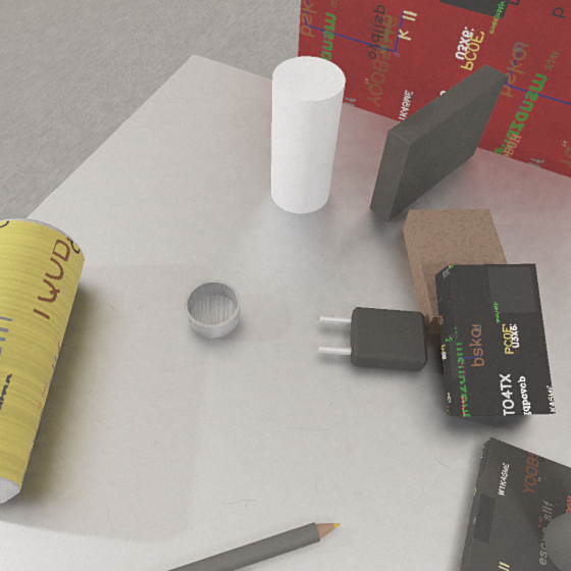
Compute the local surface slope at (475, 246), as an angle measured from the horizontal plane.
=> Around 0°.
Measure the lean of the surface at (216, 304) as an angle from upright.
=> Around 90°.
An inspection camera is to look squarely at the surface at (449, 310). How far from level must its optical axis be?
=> Around 2°.
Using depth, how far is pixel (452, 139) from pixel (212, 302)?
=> Around 18.3 centimetres.
